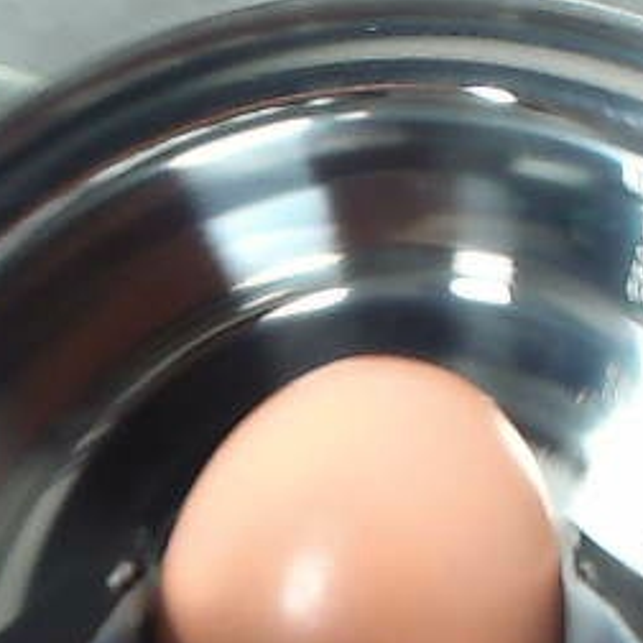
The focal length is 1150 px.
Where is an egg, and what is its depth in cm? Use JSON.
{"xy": [361, 603], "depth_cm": 10.4}
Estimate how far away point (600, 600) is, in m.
0.11
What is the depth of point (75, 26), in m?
0.39
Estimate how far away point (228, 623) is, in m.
0.11
